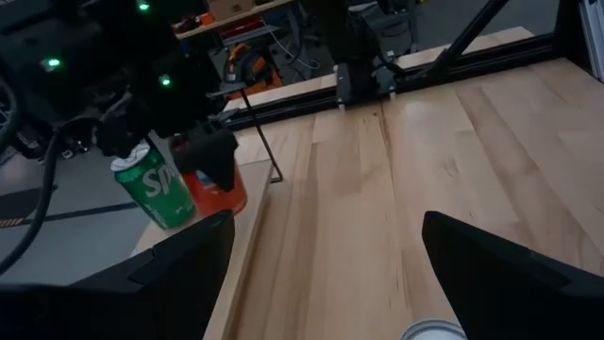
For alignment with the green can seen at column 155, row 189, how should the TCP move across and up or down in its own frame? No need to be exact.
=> left 21 cm, down 10 cm
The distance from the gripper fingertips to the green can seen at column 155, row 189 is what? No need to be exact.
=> 36 cm
